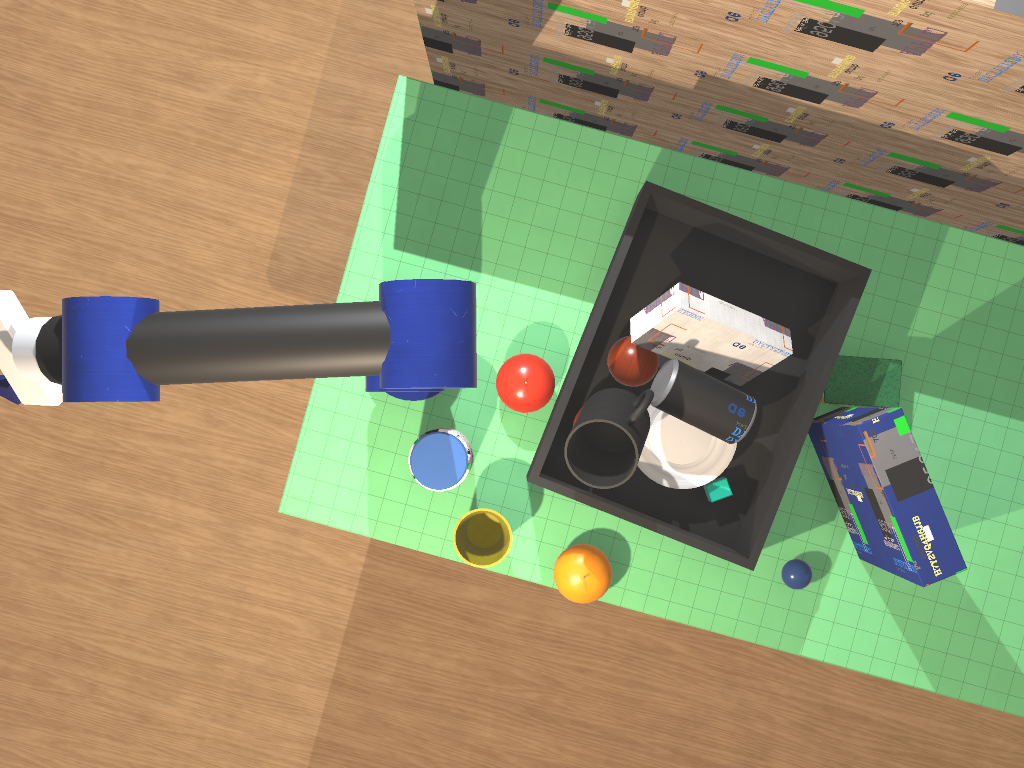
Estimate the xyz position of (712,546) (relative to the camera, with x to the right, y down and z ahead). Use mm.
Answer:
(247, 200, 1619)

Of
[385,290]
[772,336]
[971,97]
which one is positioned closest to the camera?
[385,290]

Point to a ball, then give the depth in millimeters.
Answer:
(632, 363), 1674 millimeters

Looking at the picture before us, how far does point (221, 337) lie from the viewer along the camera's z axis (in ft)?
4.225

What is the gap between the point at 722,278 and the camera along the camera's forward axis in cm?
174.2

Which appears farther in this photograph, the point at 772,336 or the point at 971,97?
the point at 772,336

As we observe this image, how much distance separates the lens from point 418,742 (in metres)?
2.628

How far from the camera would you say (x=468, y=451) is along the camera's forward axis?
1.634 meters

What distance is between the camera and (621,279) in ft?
5.714

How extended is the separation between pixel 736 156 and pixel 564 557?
2.668 feet

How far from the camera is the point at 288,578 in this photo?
8.640 feet

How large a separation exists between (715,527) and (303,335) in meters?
0.699

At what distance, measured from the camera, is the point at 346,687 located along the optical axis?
8.628 feet

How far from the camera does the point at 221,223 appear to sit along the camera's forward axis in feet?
8.676

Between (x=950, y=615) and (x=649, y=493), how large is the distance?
1.408 feet

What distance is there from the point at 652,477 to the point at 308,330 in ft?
1.933

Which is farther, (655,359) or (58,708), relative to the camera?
(58,708)

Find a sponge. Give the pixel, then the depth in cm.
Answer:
(864, 382), 170.5 cm

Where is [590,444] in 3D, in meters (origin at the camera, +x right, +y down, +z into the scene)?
(0.099, 0.076, 1.662)
